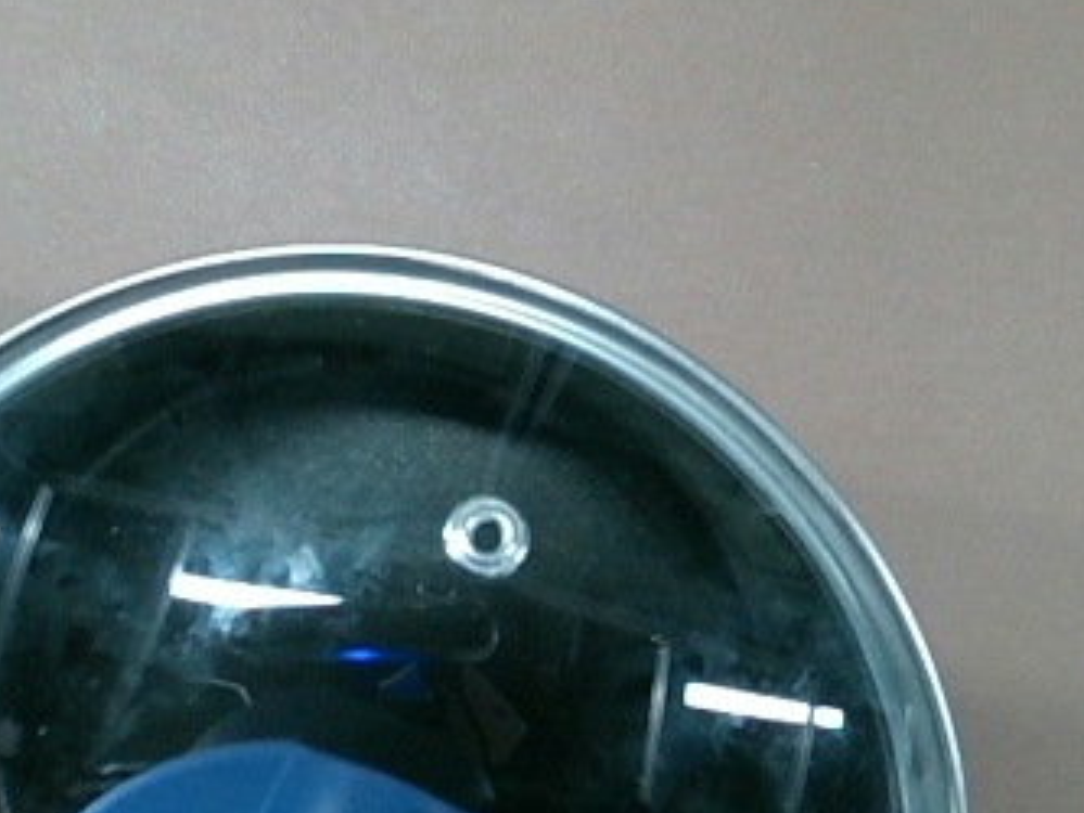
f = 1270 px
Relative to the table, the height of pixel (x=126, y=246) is 0 mm.
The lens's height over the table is 256 mm.
